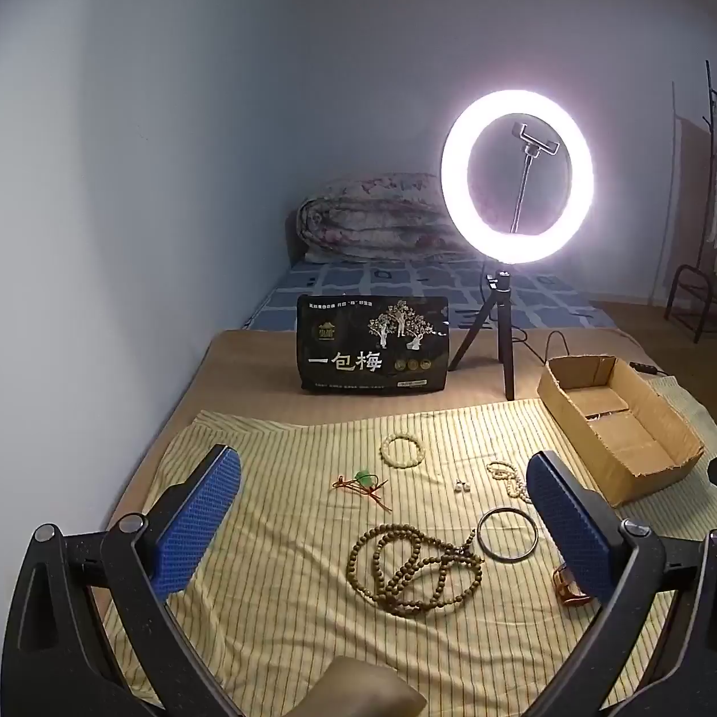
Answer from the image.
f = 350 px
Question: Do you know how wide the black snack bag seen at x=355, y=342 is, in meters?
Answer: The span of the black snack bag seen at x=355, y=342 from edge to edge is 0.150 m.

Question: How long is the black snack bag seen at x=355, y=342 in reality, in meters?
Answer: The estimated length of the black snack bag seen at x=355, y=342 is 0.234 m.

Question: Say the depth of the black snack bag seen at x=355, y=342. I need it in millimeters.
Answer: The black snack bag seen at x=355, y=342 is at a depth of 532 mm.

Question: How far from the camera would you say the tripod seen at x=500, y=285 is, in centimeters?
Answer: In this image, the depth of the tripod seen at x=500, y=285 is roughly 51.1 cm.

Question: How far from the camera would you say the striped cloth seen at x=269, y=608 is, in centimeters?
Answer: The estimated depth of the striped cloth seen at x=269, y=608 from the camera is 25.2 cm.

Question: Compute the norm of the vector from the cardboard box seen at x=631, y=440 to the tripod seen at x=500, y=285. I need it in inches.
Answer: A straight line from the cardboard box seen at x=631, y=440 to the tripod seen at x=500, y=285 would be 12.5 in long.

